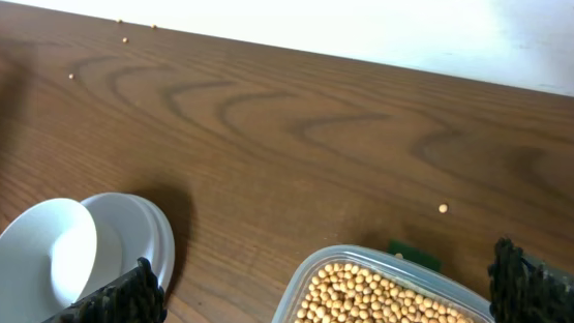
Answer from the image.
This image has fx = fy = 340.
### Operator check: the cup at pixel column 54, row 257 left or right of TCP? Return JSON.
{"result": "left"}

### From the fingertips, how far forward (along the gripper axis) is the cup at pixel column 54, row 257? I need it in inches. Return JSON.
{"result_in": 7.6}

